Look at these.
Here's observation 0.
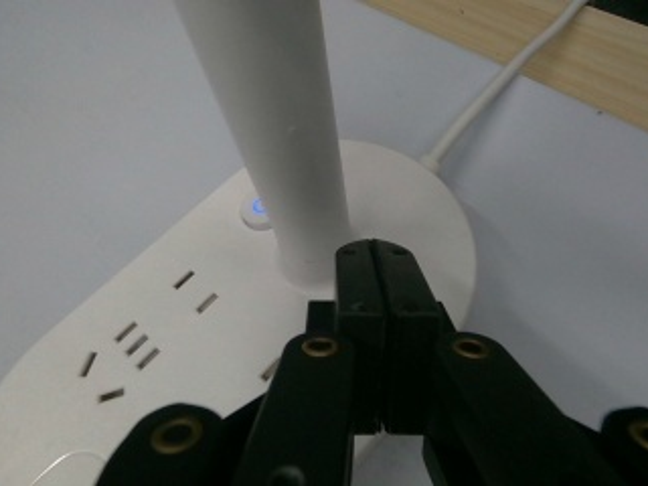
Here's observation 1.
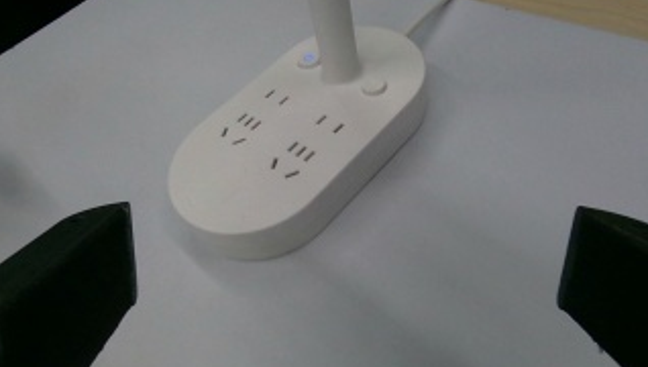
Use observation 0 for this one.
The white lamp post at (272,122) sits 82 mm from the camera.
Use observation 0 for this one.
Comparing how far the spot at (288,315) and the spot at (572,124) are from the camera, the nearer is the spot at (288,315).
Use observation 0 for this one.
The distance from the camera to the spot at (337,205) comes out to 103 mm.
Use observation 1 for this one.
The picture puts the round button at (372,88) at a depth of 258 mm.
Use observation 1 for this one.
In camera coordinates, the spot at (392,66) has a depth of 271 mm.
